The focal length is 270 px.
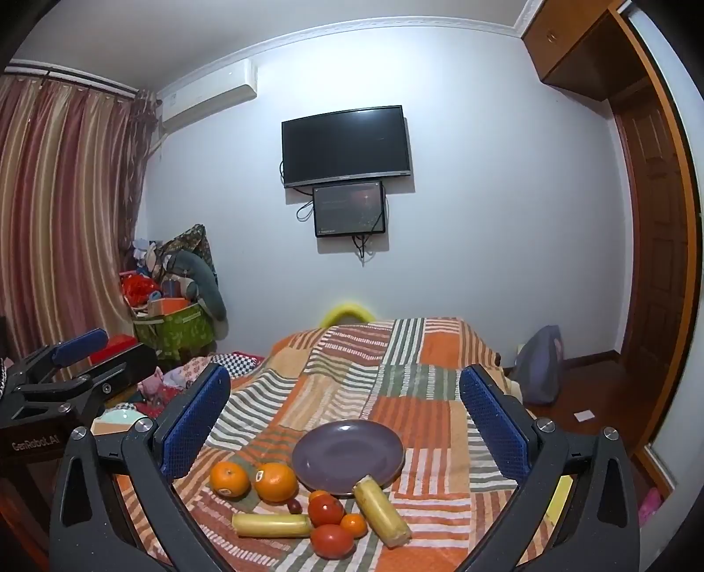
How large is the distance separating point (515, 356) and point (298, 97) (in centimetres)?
217.0

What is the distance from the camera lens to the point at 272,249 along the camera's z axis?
163.1 cm

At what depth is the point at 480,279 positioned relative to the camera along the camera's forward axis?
56.23 inches

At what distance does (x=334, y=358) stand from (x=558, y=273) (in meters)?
1.508

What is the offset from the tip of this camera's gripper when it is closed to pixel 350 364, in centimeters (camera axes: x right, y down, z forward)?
(1.5, 16.2, 59.4)

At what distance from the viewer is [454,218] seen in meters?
1.391

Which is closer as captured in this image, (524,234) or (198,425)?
(198,425)

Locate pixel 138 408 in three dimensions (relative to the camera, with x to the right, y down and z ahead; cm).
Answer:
(-80.4, 45.8, 76.7)

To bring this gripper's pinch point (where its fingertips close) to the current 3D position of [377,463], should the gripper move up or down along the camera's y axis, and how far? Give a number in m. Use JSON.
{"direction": "down", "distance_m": 0.248}

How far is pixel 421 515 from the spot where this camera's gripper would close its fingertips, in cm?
31.2

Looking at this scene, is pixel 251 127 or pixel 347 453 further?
pixel 251 127

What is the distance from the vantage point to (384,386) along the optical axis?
2.113 ft

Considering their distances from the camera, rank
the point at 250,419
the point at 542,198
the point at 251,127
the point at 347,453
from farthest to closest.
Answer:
the point at 251,127 > the point at 542,198 > the point at 250,419 > the point at 347,453

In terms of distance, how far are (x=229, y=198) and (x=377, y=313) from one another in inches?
47.75

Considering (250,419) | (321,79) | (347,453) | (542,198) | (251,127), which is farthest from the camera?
(251,127)

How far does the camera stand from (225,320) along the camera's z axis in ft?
5.905

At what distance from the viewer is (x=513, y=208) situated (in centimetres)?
130.1

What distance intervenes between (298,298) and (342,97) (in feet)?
4.260

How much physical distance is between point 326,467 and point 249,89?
1.995m

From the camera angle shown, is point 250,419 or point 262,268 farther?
point 262,268

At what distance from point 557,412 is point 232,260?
2.200m

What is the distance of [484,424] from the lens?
3.38 inches

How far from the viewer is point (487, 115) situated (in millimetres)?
1207

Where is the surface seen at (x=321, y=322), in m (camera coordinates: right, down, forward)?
(-0.136, 0.189, 1.663)

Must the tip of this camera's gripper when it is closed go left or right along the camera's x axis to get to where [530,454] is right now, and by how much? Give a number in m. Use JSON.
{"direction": "right", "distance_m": 0.055}

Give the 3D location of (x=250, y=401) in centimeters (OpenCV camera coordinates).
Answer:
(-21.7, 25.5, 57.1)

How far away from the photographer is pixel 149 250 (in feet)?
5.163
